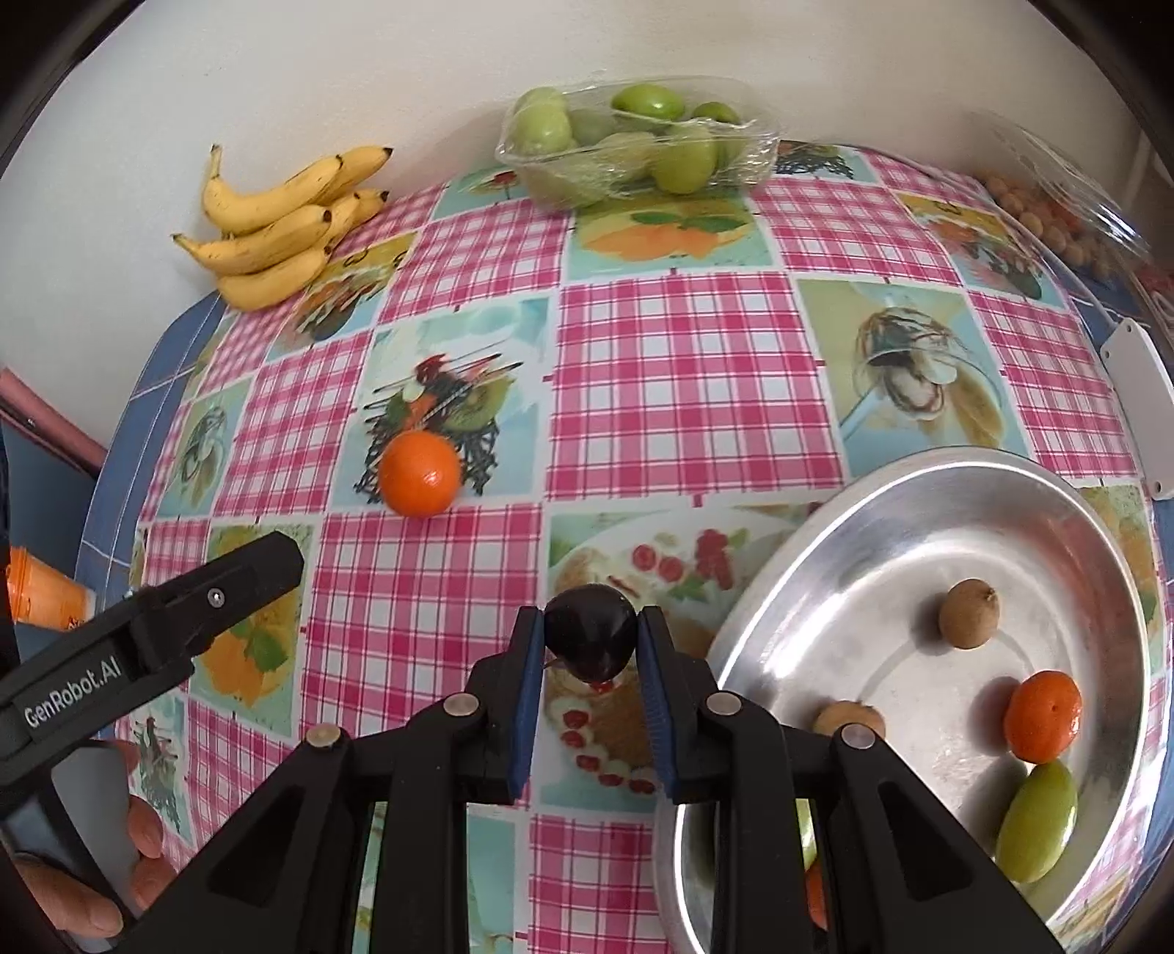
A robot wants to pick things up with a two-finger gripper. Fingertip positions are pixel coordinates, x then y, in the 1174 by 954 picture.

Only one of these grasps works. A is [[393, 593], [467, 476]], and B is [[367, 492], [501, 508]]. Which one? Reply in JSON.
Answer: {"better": "B", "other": "finger_hits_object"}

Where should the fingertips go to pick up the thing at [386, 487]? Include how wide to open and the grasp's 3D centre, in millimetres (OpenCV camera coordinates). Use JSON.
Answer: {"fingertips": [[393, 540], [473, 433]], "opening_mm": 59, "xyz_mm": [-67, -8, 189]}

